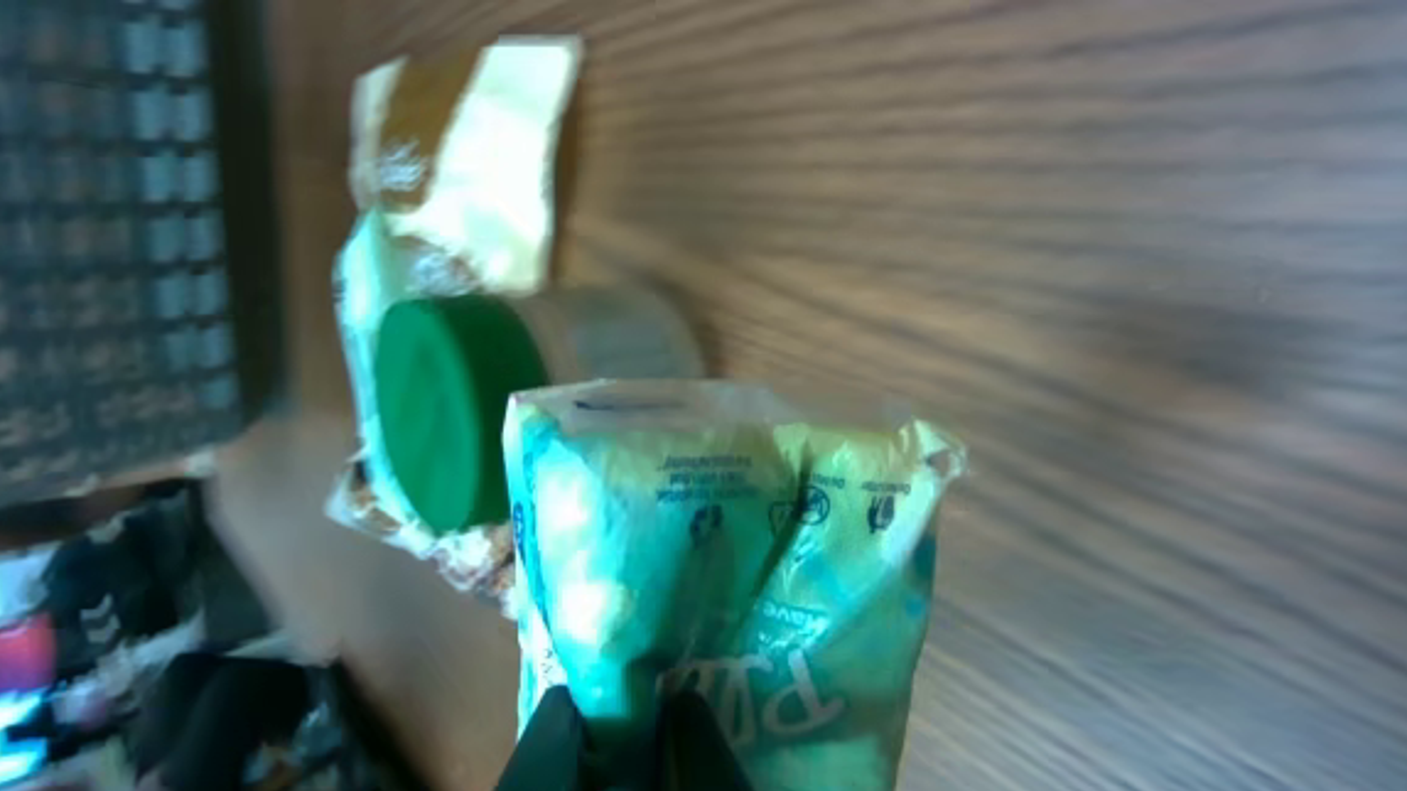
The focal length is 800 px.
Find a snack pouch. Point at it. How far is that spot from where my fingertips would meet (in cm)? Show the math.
Where the fingertips would meet: pixel (646, 731), depth ≈ 9.5 cm
Snack pouch: pixel (723, 502), depth ≈ 8.2 cm
Ahead = object depth − fingertip depth = 8.2 − 9.5 = -1.3 cm
Right of the fingertips ≈ 0.8 cm
Down from the fingertips ≈ -2.8 cm
Distance = √(ahead² + right² + down²) = √((-1.3)² + 0.8² + (-2.8)²) = 3.2 cm
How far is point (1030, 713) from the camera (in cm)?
18.4
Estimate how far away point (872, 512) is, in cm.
8.6
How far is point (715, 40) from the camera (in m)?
0.223
